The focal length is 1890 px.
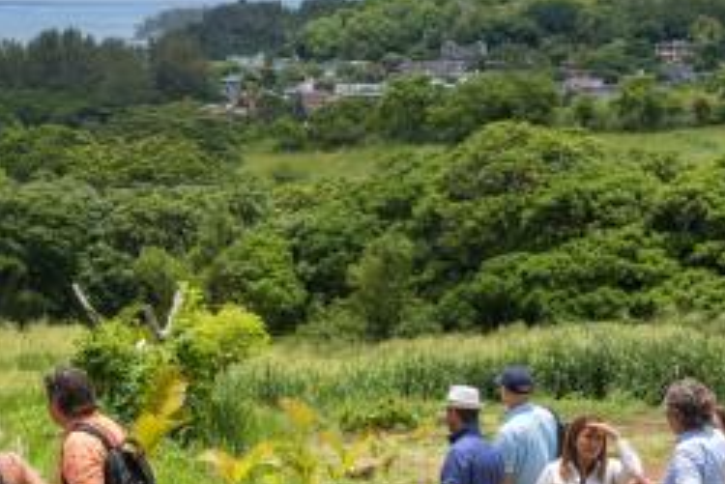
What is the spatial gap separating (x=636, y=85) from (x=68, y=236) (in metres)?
29.4

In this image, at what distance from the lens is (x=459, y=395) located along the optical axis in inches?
380

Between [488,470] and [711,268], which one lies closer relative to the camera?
[488,470]

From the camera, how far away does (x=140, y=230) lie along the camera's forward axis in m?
60.2

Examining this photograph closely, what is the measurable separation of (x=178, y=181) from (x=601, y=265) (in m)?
33.8

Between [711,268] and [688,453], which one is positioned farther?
[711,268]

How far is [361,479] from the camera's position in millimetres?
18315

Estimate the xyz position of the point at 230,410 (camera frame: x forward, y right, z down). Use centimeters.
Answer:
(2083, -145, 186)

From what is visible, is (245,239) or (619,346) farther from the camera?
(245,239)

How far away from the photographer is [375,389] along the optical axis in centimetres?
2755

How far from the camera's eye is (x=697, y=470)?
28.0 ft

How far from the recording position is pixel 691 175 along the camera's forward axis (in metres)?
43.9

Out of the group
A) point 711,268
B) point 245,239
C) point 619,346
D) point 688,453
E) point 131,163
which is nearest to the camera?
point 688,453

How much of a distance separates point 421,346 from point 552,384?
494 cm

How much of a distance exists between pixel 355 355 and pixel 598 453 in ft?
81.4

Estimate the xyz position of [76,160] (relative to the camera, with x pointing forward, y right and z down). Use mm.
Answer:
(78441, -11863, -3404)

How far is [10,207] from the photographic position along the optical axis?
185 feet

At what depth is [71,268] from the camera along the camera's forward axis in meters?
58.5

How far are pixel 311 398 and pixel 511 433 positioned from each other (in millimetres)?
16164

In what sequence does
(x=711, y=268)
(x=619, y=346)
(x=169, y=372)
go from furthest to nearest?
(x=711, y=268) > (x=619, y=346) > (x=169, y=372)

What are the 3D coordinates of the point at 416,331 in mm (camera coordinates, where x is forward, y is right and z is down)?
(44095, 1236, 2085)

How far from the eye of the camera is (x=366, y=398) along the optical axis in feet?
86.6

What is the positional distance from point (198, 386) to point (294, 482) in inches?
103
